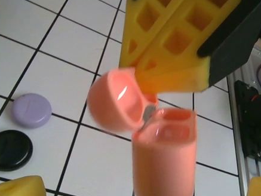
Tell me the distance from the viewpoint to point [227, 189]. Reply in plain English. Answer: The camera depth at point [227, 189] is 0.394 m.
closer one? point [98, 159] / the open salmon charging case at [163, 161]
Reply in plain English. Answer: When point [98, 159] and the open salmon charging case at [163, 161] are compared by distance to the camera, the closer is the open salmon charging case at [163, 161].
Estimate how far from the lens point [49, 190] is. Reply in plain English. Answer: The estimated depth of point [49, 190] from the camera is 0.288 m.
